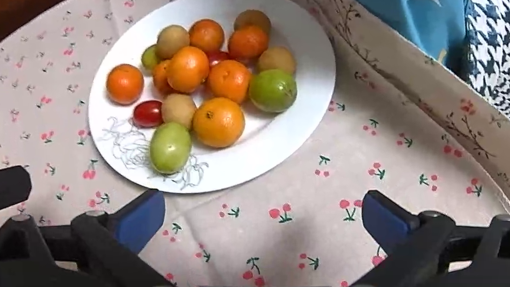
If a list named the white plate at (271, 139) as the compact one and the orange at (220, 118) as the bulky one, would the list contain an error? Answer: yes
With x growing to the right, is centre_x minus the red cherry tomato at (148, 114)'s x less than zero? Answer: no
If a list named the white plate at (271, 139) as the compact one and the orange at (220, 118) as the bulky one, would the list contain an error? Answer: yes
